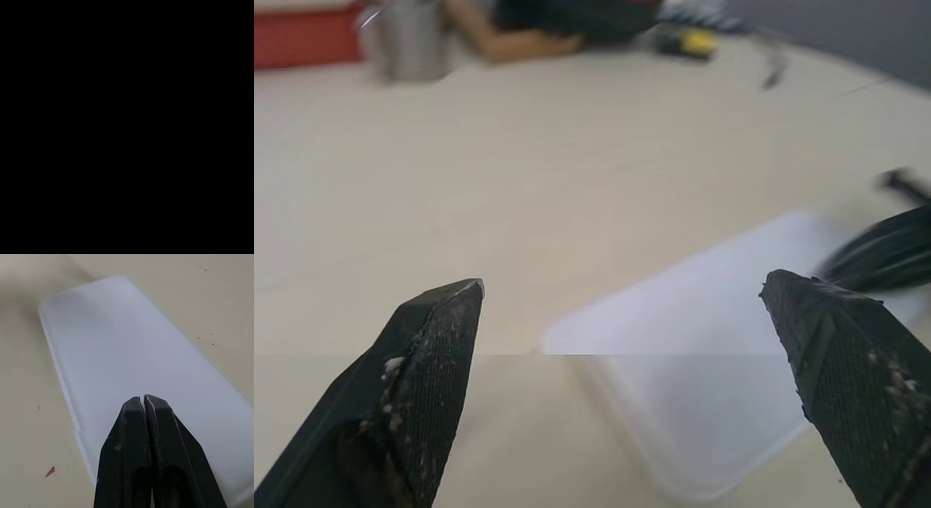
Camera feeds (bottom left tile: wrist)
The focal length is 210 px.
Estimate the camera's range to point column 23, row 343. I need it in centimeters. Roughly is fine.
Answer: 19 centimetres
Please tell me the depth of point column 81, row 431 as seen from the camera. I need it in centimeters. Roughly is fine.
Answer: 13 centimetres
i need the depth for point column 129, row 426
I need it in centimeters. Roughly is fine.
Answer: 7 centimetres
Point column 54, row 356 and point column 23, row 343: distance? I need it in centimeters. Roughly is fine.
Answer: 4 centimetres
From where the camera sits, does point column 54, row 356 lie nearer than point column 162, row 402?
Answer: nope
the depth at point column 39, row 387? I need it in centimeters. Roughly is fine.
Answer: 15 centimetres
